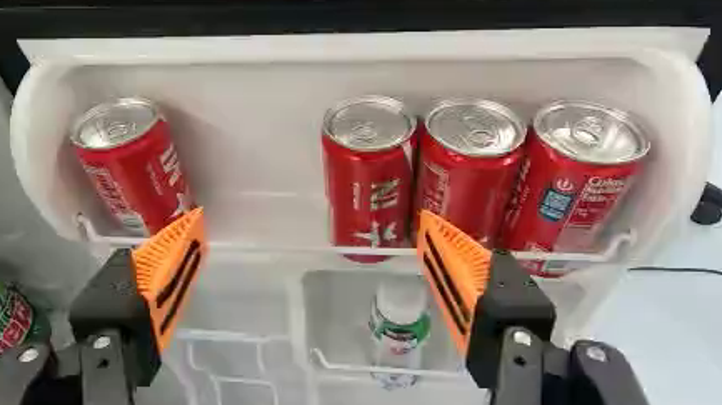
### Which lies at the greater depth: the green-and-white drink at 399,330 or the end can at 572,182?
the green-and-white drink

